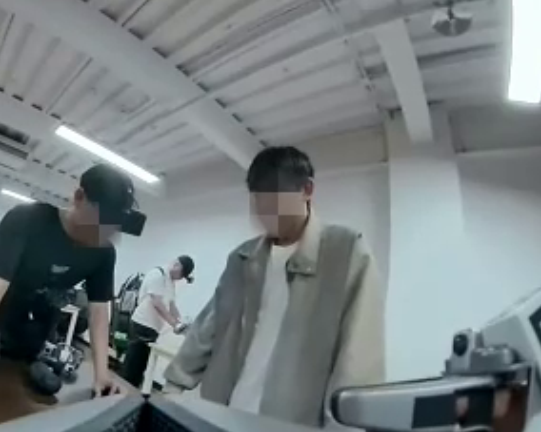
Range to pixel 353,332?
0.67 m.
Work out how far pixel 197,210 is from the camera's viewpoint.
3.57 m.
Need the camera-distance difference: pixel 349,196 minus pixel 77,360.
2.02 m.
